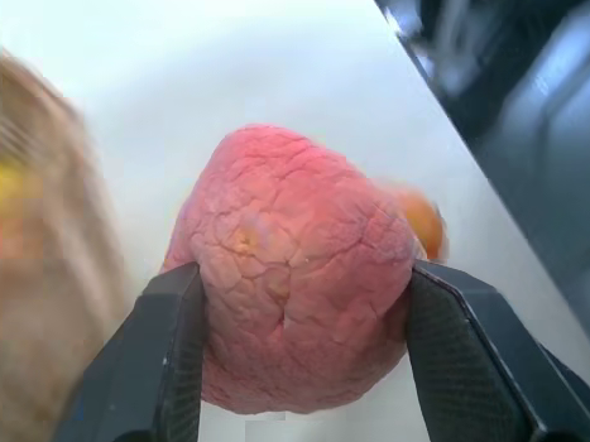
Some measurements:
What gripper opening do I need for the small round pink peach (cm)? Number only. 4.8
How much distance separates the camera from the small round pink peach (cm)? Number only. 8.3
